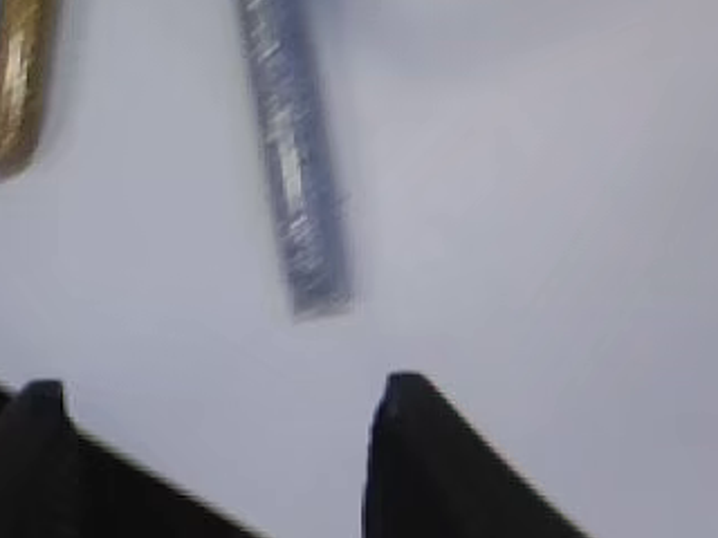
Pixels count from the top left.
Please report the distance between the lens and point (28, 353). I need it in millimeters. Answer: Close to 299 mm.
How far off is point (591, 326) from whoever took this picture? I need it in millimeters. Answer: It's roughly 266 mm from the lens.
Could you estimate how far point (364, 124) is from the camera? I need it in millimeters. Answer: Depth: 255 mm.
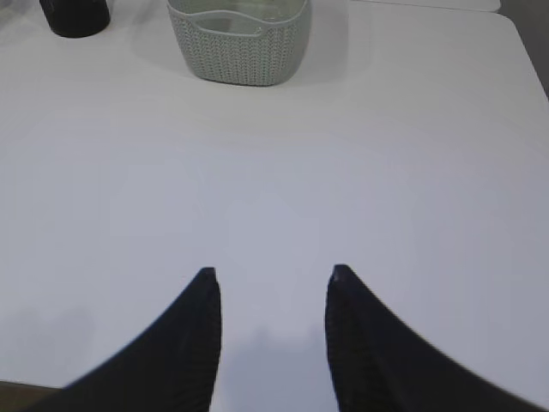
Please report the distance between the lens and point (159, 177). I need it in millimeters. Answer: Close to 423 mm.
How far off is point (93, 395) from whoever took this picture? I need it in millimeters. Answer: It's roughly 64 mm from the lens.
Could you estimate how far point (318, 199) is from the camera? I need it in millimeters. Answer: Depth: 412 mm.
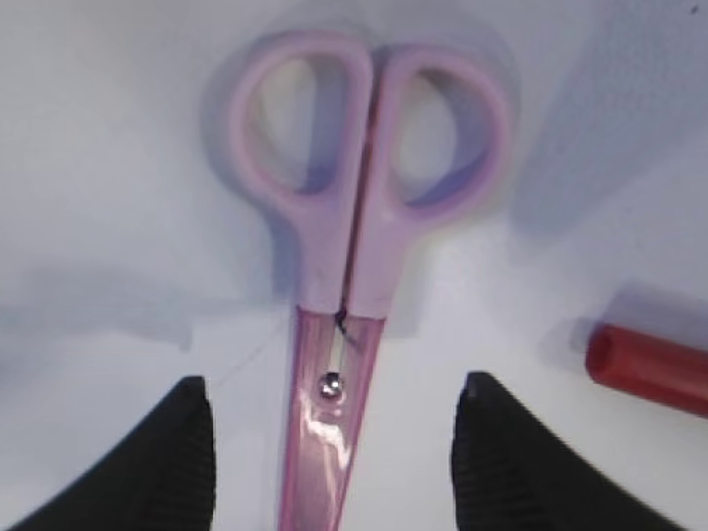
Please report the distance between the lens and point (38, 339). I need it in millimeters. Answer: Close to 148 mm.
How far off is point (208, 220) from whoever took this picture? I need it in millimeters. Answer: It's roughly 138 mm from the lens.
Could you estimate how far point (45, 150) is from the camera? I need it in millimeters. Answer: Depth: 131 mm.
